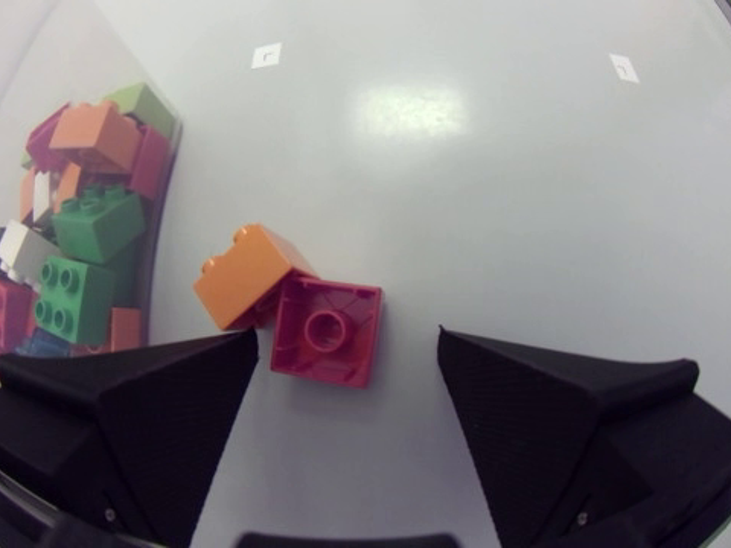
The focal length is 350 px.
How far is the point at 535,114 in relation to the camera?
127 mm

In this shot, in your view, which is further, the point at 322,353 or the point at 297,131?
the point at 297,131

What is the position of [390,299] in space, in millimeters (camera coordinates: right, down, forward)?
(9, 9, 126)

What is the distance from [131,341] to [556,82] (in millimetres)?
226

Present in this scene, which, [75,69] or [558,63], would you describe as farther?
[558,63]

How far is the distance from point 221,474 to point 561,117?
0.716ft

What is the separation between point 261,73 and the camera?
14.7 cm

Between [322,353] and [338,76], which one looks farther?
[338,76]

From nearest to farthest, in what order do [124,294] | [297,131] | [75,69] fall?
[75,69] < [124,294] < [297,131]

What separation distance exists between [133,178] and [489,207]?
0.481 ft

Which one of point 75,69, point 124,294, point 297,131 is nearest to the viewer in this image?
point 75,69

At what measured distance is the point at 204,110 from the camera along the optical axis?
14.9cm

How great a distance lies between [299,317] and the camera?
111 mm

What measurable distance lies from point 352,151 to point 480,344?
3.60 inches

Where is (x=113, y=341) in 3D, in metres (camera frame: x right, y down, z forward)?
(-0.100, 0.030, 0.110)

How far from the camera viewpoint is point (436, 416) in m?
0.119

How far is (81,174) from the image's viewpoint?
8.7 centimetres

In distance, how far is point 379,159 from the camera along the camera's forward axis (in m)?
0.133

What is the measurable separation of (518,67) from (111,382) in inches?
7.20

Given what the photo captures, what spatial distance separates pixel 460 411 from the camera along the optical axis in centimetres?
9.7

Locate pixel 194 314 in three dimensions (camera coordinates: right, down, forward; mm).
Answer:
(-74, 19, 136)

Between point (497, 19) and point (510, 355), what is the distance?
16.7cm

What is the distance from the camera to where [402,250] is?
0.128 meters
